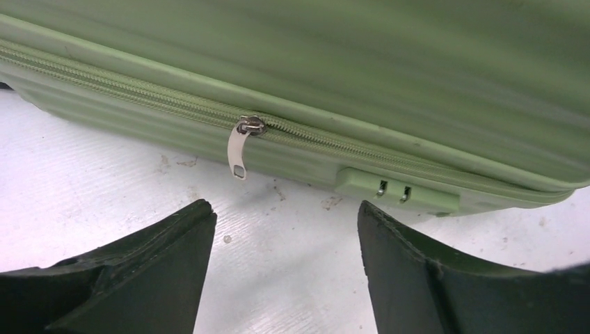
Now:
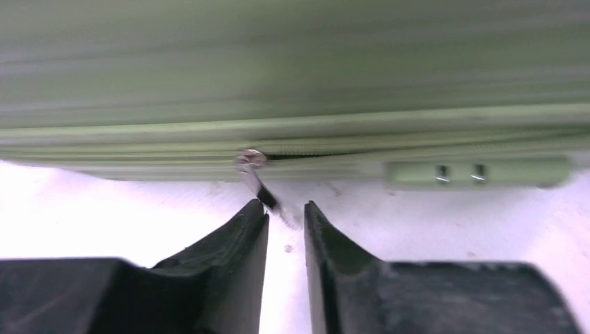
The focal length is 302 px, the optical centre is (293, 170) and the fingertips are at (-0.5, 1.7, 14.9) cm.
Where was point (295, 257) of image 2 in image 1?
[231, 247]
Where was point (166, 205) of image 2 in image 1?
[104, 172]
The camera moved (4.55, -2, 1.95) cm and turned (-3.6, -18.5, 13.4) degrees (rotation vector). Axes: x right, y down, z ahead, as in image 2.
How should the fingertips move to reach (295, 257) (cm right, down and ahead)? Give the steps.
Match in image 1: (231, 247)
Lens distortion: small
With the camera's turn undone = (231, 247) rotated by (3.6, 18.5, -13.4) degrees = (346, 227)
Disparity in x = 346 − 295 = 51 px
Pixels from centre = 346 − 293 = 53 px
Depth = (focal length × move right − pixels from centre × move ahead) / disparity = (302 × 4.55 − 53 × 1.95) / 51 = (1374.1 − 103.35) / 51 = 1270.75 / 51 = 24.9 cm
Right of the camera = (x − centre x) × depth / focal length = (295 − 293) × 24.9 / 302 = 0.2 cm
Down from the camera = (y − centre y) × depth / focal length = (257 − 170) × 24.9 / 302 = 7.2 cm
Offset = (right, down, depth) − fingertips = (0.2, 7.2, 24.9) − (-0.5, 1.7, 14.9) = (0.7, 5.5, 10.0) cm
Is that point where the fingertips would close? no
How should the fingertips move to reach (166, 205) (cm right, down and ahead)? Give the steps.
Match in image 1: (104, 172)
Lens distortion: small
With the camera's turn undone = (104, 172) rotated by (3.6, 18.5, -13.4) degrees = (222, 182)
Disparity in x = 222 − 166 = 56 px
Pixels from centre = 222 − 293 = -71 px
Depth = (focal length × move right − pixels from centre × move ahead) / disparity = (302 × 4.55 − (-71) × 1.95) / 56 = (1374.1 − (-138.45)) / 56 = 1512.55 / 56 = 27.0 cm
Right of the camera = (x − centre x) × depth / focal length = (166 − 293) × 27.0 / 302 = -11.4 cm
Down from the camera = (y − centre y) × depth / focal length = (205 − 170) × 27.0 / 302 = 3.1 cm
Offset = (right, down, depth) − fingertips = (-11.4, 3.1, 27.0) − (-0.5, 1.7, 14.9) = (-10.9, 1.4, 12.1) cm
Is that point where the fingertips would close? no
